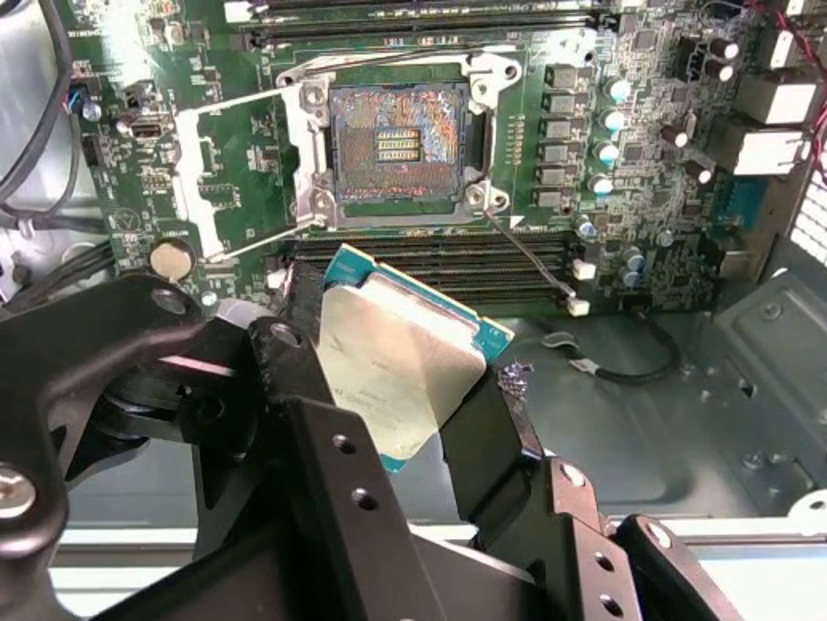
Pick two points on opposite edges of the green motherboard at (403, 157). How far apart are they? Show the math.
Physical size ≈ 27.9 cm
Endpoints: (87, 157), (706, 157)
Apparent size = 706 − 87 = 619 px
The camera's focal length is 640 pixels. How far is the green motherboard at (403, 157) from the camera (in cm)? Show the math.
Depth = focal length × physical size / apparent size = 640 × 27.9 / 619 = 28.8 cm
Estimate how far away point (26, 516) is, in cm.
6.2
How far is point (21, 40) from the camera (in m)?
0.272
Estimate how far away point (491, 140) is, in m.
0.277
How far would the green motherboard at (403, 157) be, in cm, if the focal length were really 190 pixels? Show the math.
Depth = focal length × physical size / apparent size = 190 × 27.9 / 619 = 8.6 cm
